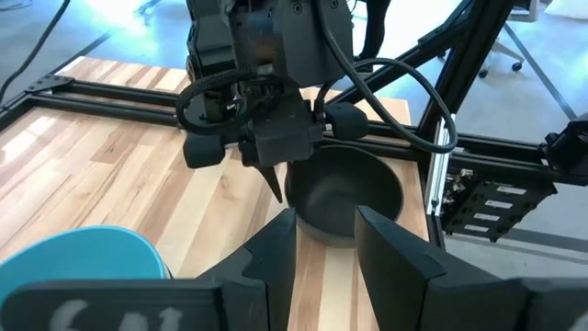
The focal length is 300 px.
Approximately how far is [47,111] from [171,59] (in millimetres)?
1967

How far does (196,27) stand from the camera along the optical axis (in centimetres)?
41.5

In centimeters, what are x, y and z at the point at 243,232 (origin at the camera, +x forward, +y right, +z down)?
(41.0, -7.3, 8.7)

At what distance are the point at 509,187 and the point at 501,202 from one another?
0.135 ft

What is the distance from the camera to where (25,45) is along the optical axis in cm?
243.7

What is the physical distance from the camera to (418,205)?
0.455m

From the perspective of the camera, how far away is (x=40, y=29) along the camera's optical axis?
2642mm

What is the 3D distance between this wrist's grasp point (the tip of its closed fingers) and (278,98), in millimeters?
175

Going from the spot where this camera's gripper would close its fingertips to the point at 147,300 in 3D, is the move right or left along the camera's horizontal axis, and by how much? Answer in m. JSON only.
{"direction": "left", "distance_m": 0.028}

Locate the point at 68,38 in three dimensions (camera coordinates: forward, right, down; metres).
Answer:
(2.472, -1.920, -1.097)

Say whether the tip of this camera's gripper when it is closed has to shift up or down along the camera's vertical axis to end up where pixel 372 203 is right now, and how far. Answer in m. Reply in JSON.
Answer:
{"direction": "down", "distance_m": 0.029}

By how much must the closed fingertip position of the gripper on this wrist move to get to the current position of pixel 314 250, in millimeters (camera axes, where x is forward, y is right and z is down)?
(287, 14, 90)

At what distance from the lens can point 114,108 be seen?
22.03 inches

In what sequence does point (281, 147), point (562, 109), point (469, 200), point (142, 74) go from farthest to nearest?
point (562, 109) → point (142, 74) → point (469, 200) → point (281, 147)

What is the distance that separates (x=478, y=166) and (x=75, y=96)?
29.94 inches

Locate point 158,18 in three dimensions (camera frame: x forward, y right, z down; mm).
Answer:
(2822, -1324, -1434)

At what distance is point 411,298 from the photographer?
64 mm

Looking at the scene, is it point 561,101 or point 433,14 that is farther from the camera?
point 433,14

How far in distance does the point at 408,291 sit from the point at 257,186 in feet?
1.348

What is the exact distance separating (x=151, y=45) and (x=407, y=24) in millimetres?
2319

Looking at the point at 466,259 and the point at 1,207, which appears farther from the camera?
the point at 466,259

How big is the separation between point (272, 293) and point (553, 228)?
1788mm

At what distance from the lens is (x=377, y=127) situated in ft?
1.791

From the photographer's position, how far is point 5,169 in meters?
0.462

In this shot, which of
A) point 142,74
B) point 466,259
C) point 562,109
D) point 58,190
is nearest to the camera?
point 58,190

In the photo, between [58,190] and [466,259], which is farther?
[466,259]

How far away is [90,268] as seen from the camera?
0.894ft
